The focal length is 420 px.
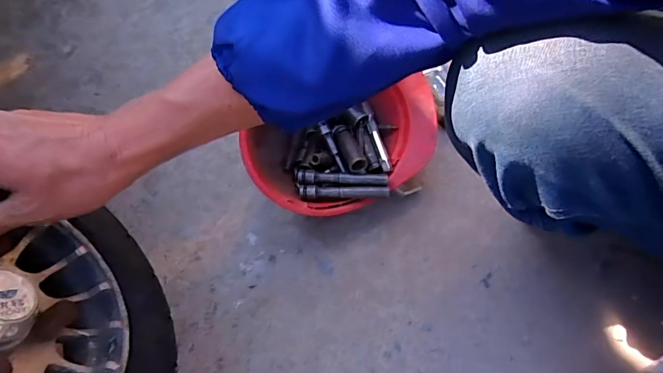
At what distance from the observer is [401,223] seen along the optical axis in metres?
0.65

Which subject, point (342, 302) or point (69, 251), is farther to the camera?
point (342, 302)

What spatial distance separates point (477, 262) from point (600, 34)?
0.42m

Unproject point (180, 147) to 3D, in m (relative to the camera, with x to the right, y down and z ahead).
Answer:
(-0.111, -0.029, 0.313)

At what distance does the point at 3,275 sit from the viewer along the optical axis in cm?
30.0

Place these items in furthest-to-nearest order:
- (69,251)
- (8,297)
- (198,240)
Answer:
(198,240) > (69,251) > (8,297)

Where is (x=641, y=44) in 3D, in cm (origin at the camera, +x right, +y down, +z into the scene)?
(17.7, -8.1, 23.9)

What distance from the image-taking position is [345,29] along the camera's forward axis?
10.48 inches

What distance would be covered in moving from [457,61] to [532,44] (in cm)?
5.2

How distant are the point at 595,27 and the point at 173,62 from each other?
2.423ft

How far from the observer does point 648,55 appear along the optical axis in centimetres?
23.9

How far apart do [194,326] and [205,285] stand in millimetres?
59

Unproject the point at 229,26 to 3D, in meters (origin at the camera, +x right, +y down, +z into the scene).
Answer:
(-0.071, -0.111, 0.297)

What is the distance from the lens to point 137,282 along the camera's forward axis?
1.394 ft

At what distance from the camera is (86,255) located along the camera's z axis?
15.49 inches

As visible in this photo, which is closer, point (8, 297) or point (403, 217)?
point (8, 297)

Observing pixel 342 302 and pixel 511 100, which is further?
pixel 342 302

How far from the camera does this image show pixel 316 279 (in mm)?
623

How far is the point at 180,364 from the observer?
594 millimetres

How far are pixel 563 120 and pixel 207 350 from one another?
0.54 meters

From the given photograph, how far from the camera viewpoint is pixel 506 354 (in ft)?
1.84

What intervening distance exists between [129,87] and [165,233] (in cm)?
31.5

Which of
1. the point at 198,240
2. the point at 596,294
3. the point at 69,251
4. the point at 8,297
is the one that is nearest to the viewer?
the point at 8,297
